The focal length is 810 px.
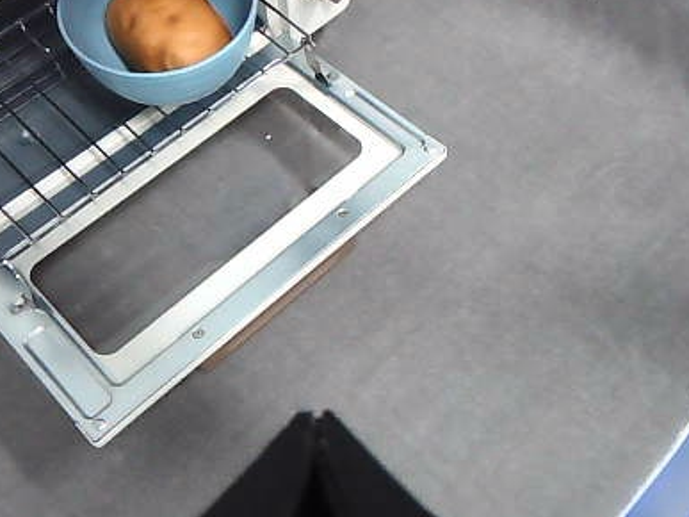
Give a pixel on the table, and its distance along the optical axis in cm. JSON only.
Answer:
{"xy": [586, 168], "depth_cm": 59.2}

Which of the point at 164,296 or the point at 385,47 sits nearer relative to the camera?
the point at 164,296

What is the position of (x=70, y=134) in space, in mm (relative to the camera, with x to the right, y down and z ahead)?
(-188, -85, 552)

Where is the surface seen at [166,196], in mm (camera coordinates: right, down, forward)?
(-130, -45, 586)

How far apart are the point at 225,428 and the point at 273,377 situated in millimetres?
45

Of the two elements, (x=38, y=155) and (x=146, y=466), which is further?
(x=38, y=155)

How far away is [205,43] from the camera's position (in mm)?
488

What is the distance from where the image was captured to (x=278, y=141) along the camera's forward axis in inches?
23.98

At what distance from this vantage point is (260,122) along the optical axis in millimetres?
619

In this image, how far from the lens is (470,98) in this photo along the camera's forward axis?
0.63 meters

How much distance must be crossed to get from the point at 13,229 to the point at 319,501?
1.508ft

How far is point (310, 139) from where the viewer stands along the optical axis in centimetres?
61.0

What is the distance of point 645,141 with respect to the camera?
1.979 feet

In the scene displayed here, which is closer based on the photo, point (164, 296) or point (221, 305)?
point (221, 305)

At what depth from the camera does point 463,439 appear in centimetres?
49.3

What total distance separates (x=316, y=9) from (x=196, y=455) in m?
0.34

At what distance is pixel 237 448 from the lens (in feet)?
1.61

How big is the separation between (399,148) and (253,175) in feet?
0.38
